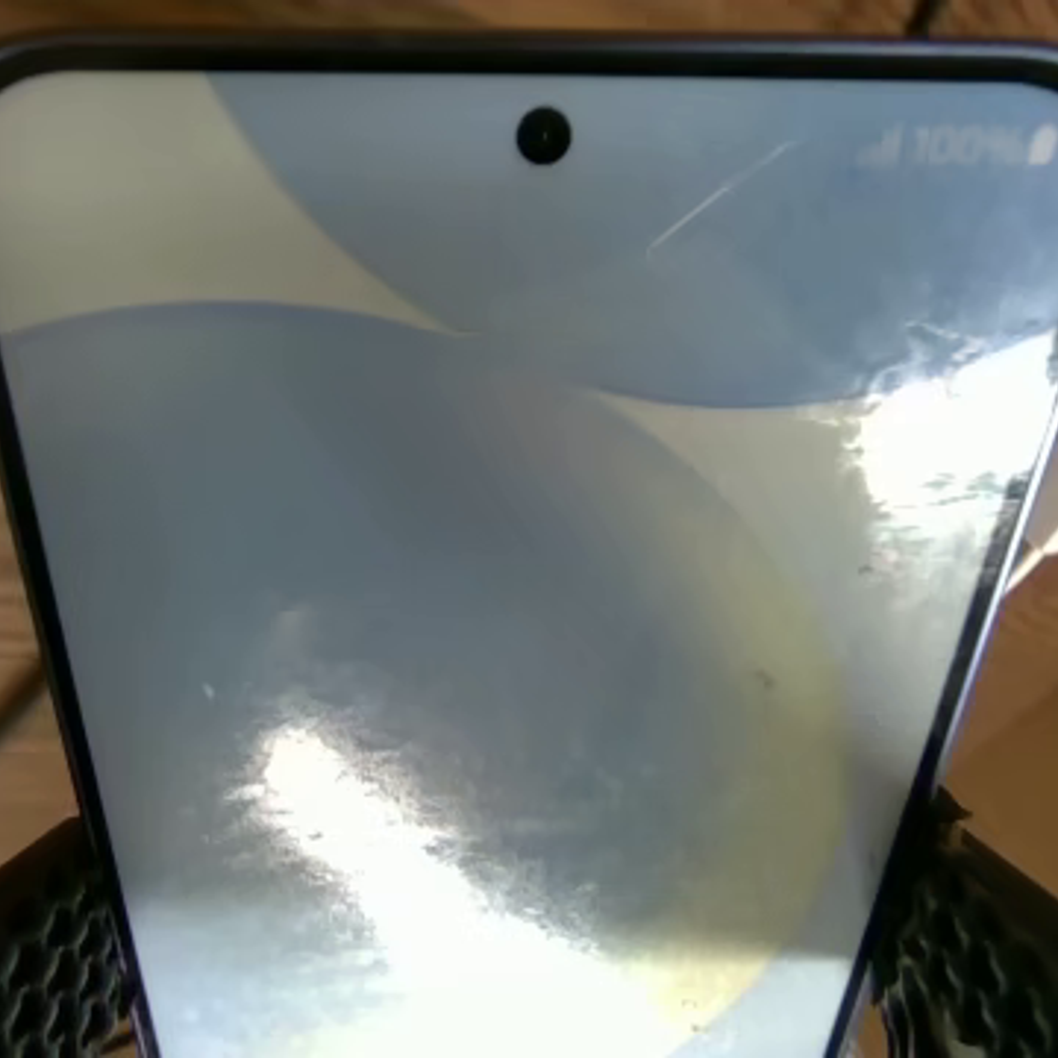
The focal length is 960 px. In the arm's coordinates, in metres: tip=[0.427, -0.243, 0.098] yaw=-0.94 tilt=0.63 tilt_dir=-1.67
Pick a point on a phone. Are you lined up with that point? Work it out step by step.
Phone: at (527, 348)
Where the gripper would land if lowered vertically: (451, 869)
Error right in the picture ≈ 0.012 m
Error up in the picture ≈ 0.052 m
Picture right, in the arm's axes = (cos(yaw), sin(yaw)) = (cos(-0.94), sin(-0.94)) = (0.590, -0.808)
Picture up, in the arm's axes = (-sin(yaw), cos(yaw)) = (0.808, 0.590)
Move = error right × picture right + error up × picture up = 0.012 × (0.590, -0.808) + 0.052 × (0.808, 0.590) = (0.049, 0.021) m
Goal = tip + move = (0.427, -0.243) + (0.049, 0.021) = (0.476, -0.222) m
Distance to move = √(0.049² + 0.021²) = 0.053 m
Lined up (within 0.02 m)? 0.053 ≥ 0.02, so no
